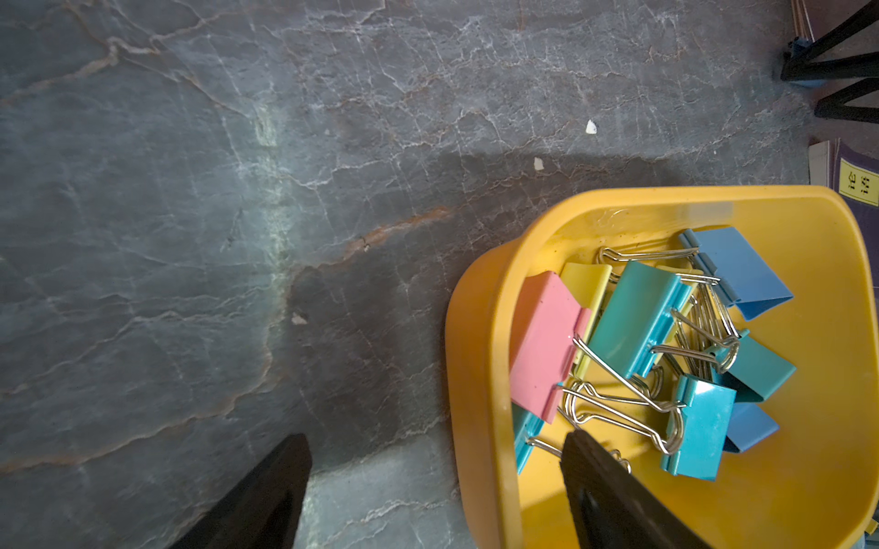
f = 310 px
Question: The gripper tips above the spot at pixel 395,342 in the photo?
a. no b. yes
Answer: a. no

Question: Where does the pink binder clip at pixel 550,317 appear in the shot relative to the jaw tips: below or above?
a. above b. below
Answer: a. above

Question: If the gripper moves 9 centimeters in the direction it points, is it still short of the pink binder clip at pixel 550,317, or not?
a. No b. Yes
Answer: a. No

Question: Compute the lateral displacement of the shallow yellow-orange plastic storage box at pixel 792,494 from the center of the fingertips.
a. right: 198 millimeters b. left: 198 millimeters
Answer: a. right: 198 millimeters

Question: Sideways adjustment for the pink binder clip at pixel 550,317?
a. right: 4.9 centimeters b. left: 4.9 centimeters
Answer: a. right: 4.9 centimeters

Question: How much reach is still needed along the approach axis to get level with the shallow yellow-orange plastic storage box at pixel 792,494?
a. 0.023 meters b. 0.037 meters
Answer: b. 0.037 meters

